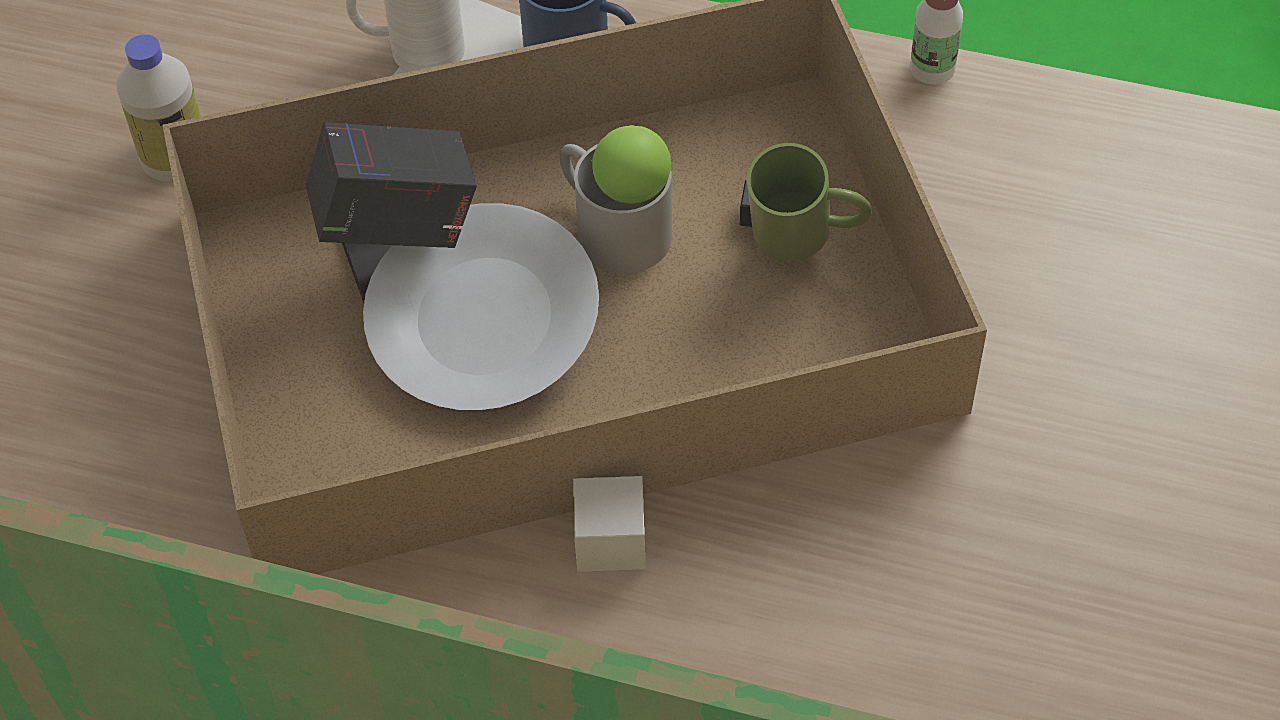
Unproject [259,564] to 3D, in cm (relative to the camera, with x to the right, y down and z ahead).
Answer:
(-23.5, 12.7, 132.5)

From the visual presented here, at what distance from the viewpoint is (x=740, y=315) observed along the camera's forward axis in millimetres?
1853

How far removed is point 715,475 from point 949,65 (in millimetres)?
489

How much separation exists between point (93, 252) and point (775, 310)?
61.0 centimetres

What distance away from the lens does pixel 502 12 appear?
206.9 centimetres

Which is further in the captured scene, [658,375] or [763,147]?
[763,147]

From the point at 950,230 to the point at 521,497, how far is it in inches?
18.75

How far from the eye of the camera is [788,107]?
1.989 metres

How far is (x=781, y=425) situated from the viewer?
1.726 metres

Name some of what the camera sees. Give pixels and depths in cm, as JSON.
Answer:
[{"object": "plate", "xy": [483, 310], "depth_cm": 184.2}, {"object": "block", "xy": [609, 523], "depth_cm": 167.6}]

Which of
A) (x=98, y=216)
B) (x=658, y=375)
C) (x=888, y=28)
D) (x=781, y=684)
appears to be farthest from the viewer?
(x=888, y=28)

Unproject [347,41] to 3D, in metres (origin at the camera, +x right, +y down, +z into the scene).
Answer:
(-0.280, -0.305, 2.053)

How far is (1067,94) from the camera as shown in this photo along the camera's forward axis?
1995 millimetres

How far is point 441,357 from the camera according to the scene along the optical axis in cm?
182.4

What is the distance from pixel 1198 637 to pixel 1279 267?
382mm

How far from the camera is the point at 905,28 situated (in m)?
3.139

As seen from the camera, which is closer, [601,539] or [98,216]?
[601,539]

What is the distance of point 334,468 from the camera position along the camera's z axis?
1771 millimetres
